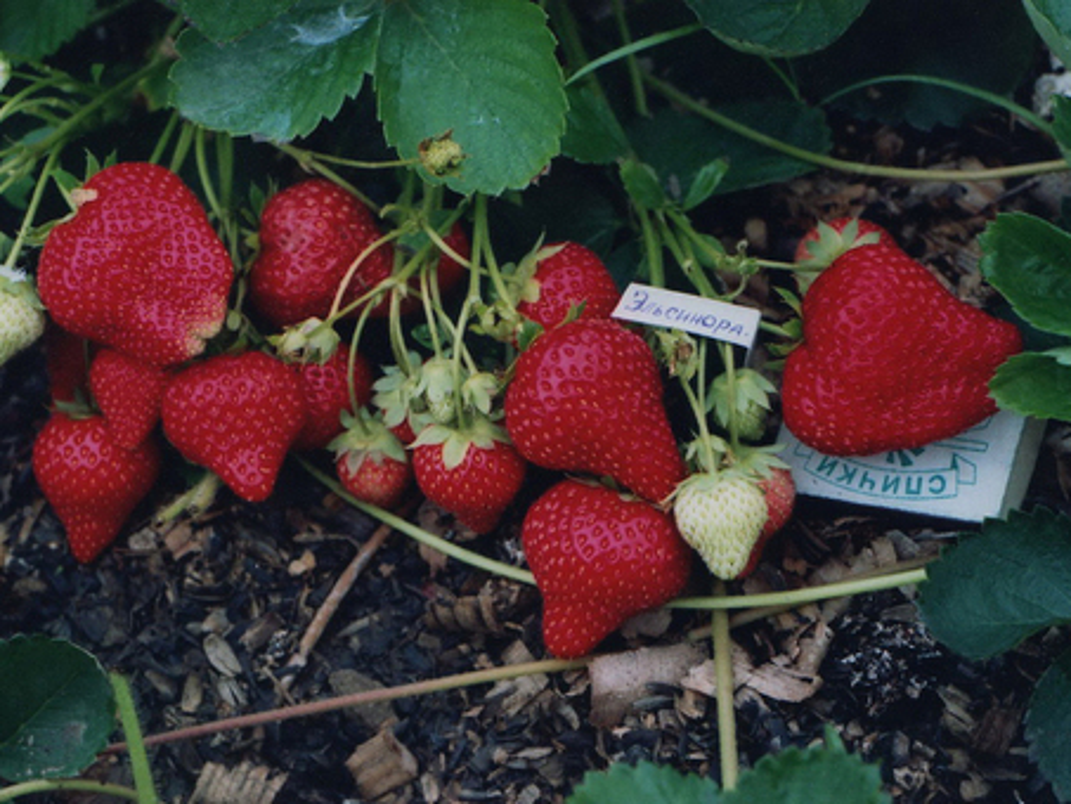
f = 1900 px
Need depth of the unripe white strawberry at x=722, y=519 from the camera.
14.3 inches, roughly.
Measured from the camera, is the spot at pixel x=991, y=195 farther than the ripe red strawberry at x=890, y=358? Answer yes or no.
yes
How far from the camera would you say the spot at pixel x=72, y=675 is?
Roughly 14.2 inches from the viewpoint.
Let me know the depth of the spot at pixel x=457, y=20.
The depth is 15.1 inches.
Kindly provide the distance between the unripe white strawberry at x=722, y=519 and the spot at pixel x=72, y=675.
Looks like 5.0 inches.
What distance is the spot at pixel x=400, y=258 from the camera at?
Roughly 16.0 inches from the viewpoint.
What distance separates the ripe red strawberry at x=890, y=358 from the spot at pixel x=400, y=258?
About 4.2 inches, straight-line.
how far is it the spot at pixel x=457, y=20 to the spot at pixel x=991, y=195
Around 5.1 inches.
